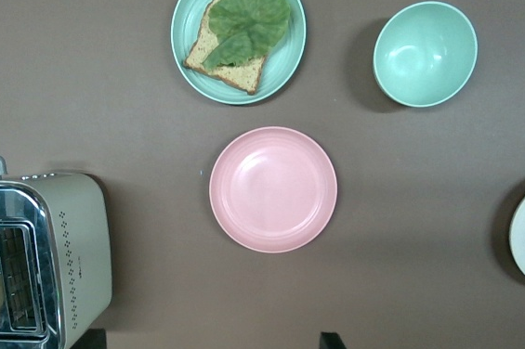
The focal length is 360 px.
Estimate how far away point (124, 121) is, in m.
0.584
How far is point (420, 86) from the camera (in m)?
0.527
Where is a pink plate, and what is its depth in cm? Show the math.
Location: (273, 190)
Edge pixels: (209, 189), (337, 189)
Span in pixels = 337 - 209 = 128 px
Actual span ≈ 20.3 cm
Depth = focal length × actual span / span in pixels = 360 × 20.3 / 128 = 57.1 cm
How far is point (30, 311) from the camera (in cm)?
48.3
